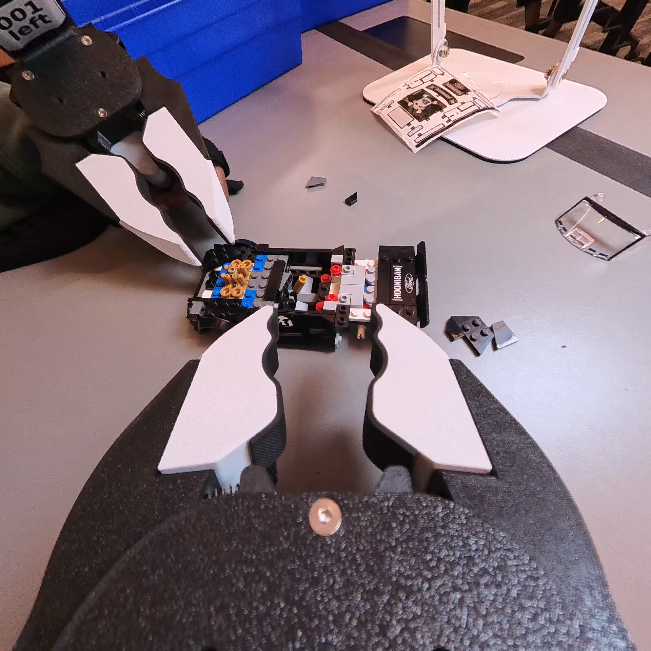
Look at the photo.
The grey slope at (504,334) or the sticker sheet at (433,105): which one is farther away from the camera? sticker sheet
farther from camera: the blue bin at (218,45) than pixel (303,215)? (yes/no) yes
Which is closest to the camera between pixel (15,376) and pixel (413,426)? pixel (413,426)
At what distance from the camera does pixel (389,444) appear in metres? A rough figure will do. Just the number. 0.07
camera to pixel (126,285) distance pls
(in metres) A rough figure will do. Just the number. 0.24
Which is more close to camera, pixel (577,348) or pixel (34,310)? pixel (577,348)
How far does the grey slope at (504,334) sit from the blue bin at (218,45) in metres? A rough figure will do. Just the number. 0.44
